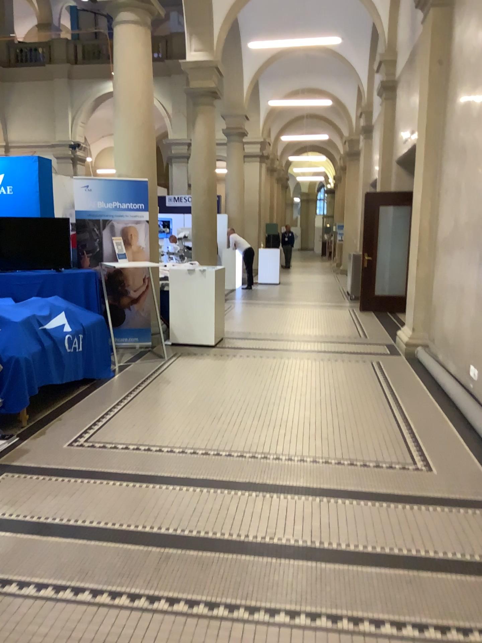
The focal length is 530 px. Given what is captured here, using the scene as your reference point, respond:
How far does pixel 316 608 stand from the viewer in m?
2.10

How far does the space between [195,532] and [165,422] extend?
157 centimetres

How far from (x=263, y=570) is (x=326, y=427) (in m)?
1.84

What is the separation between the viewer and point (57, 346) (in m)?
4.34

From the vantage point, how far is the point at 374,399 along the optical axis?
4.72 m

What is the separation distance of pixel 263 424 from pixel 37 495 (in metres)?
1.76

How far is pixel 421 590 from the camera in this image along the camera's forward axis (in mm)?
2221

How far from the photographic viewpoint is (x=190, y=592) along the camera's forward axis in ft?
7.15

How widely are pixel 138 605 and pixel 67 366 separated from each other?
8.80ft

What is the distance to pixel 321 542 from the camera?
2.56 meters

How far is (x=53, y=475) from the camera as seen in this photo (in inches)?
125

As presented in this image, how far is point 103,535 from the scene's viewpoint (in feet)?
8.48

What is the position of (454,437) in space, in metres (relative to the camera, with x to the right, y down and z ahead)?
(1.59, 0.91, 3.94)

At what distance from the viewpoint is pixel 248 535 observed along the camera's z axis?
262 centimetres

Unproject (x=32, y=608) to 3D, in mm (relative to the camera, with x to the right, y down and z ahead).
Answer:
(-808, 1143, 2074)

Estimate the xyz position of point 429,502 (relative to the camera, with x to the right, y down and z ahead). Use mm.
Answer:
(1054, 1046, 2963)

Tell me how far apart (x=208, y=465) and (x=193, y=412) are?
1.02m
